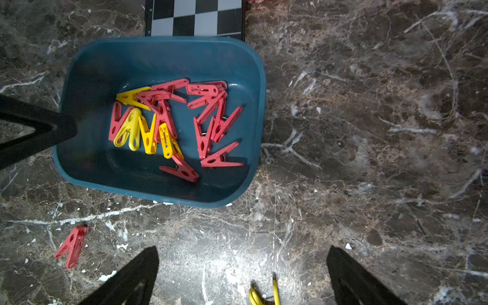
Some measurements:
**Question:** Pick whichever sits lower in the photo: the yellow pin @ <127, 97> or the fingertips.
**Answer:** the fingertips

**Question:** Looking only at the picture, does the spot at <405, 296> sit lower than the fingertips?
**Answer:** yes

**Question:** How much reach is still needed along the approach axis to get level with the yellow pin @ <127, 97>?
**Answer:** 0.200 m

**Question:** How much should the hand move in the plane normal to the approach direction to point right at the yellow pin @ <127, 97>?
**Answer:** left by 0.170 m and up by 0.047 m

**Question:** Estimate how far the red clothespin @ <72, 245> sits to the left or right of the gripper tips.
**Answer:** left by 0.246 m

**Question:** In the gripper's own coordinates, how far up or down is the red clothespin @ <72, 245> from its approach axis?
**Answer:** down by 0.129 m

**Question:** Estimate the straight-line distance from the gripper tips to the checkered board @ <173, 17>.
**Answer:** 0.288 m

